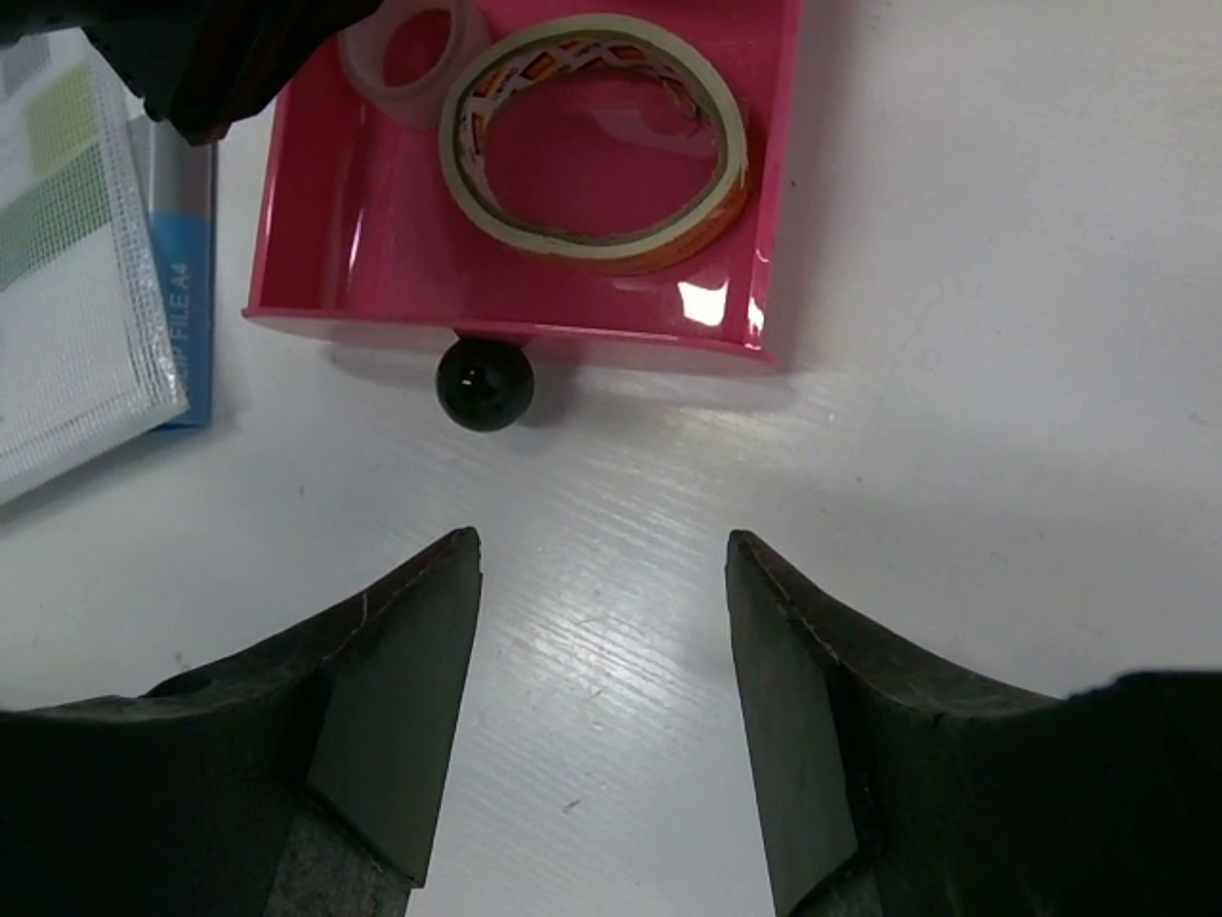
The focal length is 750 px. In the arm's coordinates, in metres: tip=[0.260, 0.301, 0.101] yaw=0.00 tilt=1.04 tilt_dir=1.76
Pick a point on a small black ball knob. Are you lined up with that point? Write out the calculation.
Small black ball knob: pixel (485, 377)
Spot straight below the gripper: (704, 552)
Error right in the image ≈ -0.058 m
Error up in the image ≈ 0.052 m
Image right, in the arm's axes = (cos(yaw), sin(yaw)) = (cos(0.00), sin(0.00)) = (1.000, 0.000)
Image up, in the arm's axes = (-sin(yaw), cos(yaw)) = (0.000, 1.000)
Move = error right × image right + error up × image up = -0.058 × (1.000, 0.000) + 0.052 × (0.000, 1.000) = (-0.058, 0.052) m
New position = tip + move = (0.260, 0.301) + (-0.058, 0.052) = (0.202, 0.353) m
Distance to move = √((-0.058)² + 0.052²) = 0.078 m
Lined up (within 0.02 m)? 0.078 ≥ 0.02, so no
